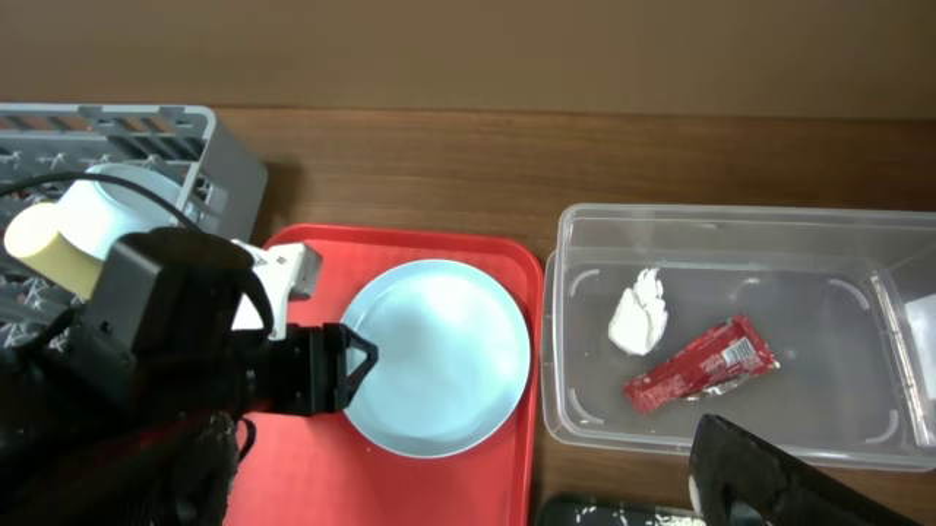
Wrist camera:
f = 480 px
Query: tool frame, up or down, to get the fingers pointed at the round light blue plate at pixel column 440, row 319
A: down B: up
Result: A
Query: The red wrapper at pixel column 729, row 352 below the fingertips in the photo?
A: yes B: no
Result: B
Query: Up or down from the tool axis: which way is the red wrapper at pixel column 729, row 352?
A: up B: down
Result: B
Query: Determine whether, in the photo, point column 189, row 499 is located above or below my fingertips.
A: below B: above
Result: A
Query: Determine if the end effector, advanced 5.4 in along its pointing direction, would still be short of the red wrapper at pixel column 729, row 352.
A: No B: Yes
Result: B
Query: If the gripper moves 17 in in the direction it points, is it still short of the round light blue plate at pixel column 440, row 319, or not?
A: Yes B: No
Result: B
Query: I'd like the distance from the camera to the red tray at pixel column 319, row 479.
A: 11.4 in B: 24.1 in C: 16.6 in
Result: C
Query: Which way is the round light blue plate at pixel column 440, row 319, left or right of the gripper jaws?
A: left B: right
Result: A
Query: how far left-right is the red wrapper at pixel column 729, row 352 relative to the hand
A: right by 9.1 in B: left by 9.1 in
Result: A
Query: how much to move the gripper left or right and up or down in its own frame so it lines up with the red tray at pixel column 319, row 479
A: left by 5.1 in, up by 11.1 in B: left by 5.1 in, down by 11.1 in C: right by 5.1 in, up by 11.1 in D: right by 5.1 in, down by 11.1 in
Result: B
